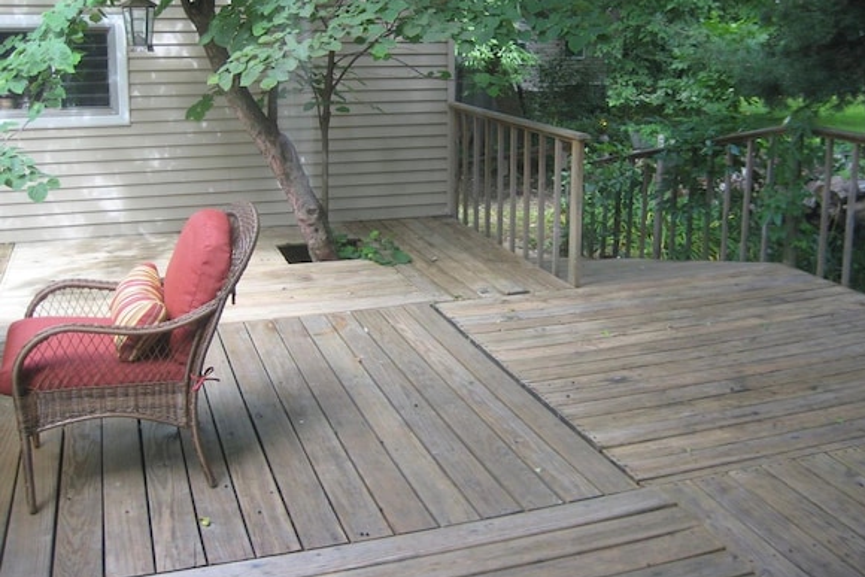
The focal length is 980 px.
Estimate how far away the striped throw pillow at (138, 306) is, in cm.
320.3
